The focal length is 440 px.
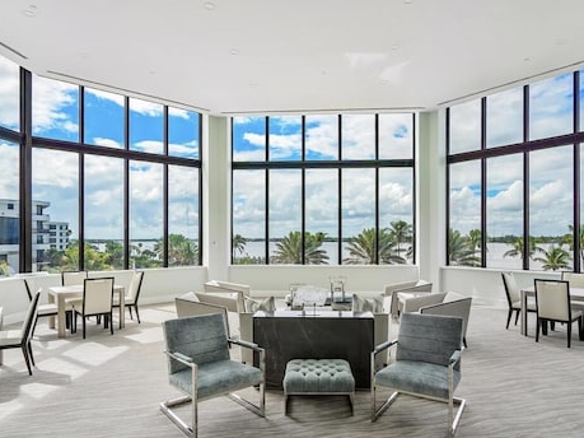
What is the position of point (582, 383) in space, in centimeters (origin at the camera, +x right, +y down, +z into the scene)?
(305, 173, 448)

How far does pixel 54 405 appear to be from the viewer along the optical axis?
13.8ft

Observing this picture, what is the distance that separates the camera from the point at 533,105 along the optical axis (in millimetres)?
8579

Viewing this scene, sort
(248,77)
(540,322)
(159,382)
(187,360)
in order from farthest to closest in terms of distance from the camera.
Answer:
(248,77), (540,322), (159,382), (187,360)

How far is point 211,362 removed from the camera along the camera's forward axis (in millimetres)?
4047

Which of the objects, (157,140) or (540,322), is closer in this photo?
(540,322)

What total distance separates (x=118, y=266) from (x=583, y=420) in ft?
27.6

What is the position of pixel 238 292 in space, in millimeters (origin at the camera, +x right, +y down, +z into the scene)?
(-778, 1074, 6461)

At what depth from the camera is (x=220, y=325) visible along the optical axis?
421 centimetres

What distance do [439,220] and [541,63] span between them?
398 cm

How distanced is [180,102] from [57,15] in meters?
3.79

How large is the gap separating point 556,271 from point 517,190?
1798mm

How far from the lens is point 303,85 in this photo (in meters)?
8.04

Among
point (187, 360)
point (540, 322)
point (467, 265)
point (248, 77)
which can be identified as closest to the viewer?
point (187, 360)

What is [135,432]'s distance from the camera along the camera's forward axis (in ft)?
11.8

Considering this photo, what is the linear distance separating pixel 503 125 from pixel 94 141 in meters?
8.54

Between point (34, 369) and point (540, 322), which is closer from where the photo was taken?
point (34, 369)

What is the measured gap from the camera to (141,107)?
383 inches

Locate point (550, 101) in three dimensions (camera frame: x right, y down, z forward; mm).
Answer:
(5090, -2318, 8344)

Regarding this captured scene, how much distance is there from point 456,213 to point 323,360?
6.81 m

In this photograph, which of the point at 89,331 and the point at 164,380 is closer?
the point at 164,380

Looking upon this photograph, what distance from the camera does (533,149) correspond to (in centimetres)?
853

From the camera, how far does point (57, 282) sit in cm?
819
